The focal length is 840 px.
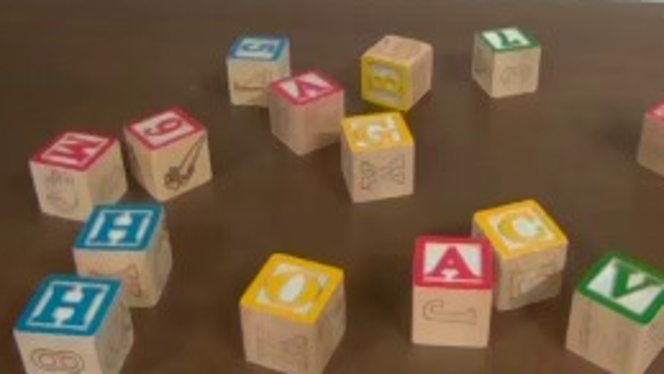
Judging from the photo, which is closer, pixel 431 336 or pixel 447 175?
pixel 431 336

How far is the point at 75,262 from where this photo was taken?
38.0cm

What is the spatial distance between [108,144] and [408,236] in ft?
0.485

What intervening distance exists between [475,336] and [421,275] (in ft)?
0.108

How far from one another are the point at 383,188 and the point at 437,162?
4.2cm

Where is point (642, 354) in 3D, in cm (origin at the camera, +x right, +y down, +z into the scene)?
(11.4, 6.1, 30.4)

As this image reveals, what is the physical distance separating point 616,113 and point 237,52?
0.723 ft

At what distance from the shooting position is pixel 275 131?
0.456 m

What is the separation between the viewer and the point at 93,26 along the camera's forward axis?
58.3 centimetres

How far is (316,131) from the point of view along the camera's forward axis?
1.442ft

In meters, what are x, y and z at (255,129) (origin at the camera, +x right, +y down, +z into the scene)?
(-0.042, -0.033, 0.464)

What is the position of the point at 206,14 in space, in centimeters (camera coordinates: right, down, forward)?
(-8.9, -12.4, 59.3)

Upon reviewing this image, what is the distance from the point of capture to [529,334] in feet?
1.095

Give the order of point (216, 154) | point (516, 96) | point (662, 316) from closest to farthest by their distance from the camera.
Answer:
point (662, 316) < point (216, 154) < point (516, 96)

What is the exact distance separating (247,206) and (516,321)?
0.467 ft

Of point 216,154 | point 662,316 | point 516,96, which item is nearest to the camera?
point 662,316

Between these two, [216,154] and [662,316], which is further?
[216,154]

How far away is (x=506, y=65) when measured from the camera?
0.471m

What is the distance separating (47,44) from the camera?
56.2cm

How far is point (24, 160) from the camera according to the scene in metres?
0.450

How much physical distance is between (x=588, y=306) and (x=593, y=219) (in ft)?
0.301

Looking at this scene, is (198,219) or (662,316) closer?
(662,316)

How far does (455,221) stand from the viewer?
393mm
